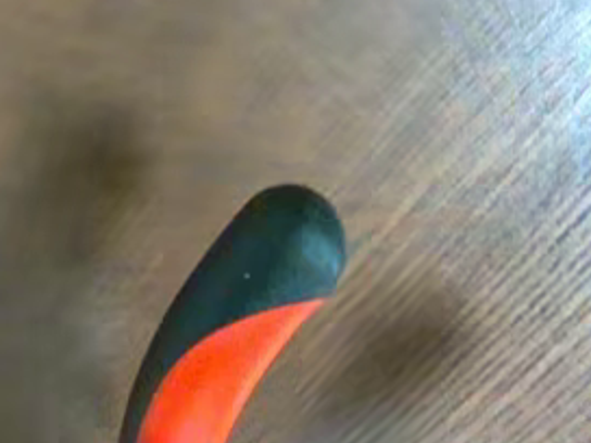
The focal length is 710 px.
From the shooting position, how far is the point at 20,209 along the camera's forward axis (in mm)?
99

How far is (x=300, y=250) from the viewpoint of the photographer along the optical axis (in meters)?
0.070

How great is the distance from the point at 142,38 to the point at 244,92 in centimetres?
1.6

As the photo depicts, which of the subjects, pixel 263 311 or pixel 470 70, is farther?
pixel 470 70

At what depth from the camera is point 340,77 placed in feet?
0.325

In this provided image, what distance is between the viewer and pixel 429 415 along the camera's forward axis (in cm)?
12.3

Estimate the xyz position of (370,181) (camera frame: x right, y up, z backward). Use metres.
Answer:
(0.010, 0.006, -0.105)

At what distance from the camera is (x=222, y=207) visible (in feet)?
0.339

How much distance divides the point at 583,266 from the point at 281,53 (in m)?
0.057

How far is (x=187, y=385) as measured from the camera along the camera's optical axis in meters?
0.072

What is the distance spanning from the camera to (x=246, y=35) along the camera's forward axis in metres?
0.095

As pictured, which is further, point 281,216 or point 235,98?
point 235,98

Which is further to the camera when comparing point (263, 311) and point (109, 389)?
point (109, 389)

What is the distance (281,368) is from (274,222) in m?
0.050

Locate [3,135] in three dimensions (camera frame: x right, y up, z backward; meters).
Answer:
(-0.041, 0.012, -0.094)

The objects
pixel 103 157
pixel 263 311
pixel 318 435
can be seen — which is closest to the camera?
pixel 263 311

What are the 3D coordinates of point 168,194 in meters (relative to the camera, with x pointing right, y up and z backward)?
(-0.019, 0.004, -0.101)

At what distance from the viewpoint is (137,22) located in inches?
3.63

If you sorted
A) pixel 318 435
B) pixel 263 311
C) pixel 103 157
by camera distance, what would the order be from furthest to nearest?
pixel 318 435 → pixel 103 157 → pixel 263 311

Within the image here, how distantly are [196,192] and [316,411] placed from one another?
4.3 centimetres

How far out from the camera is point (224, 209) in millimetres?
104

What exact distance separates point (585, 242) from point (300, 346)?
0.045 m

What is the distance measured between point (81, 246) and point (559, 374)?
7.9 centimetres
